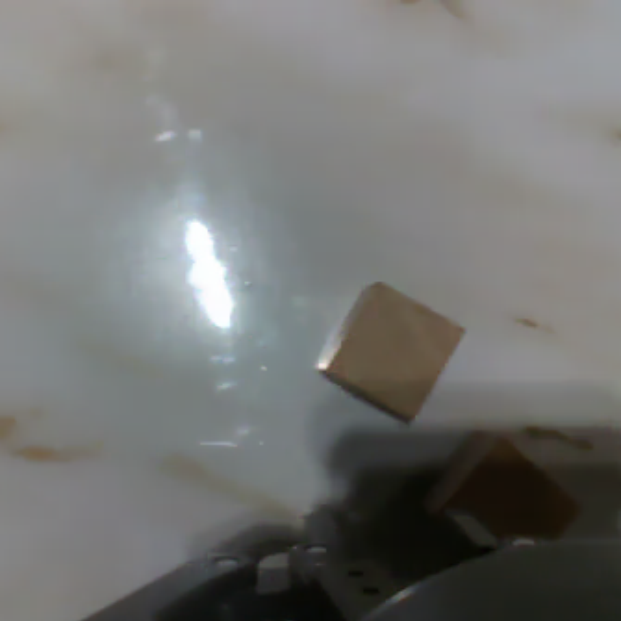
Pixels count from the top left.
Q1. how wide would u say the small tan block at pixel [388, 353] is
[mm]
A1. 30 millimetres

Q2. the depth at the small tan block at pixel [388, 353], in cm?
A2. 23.6 centimetres

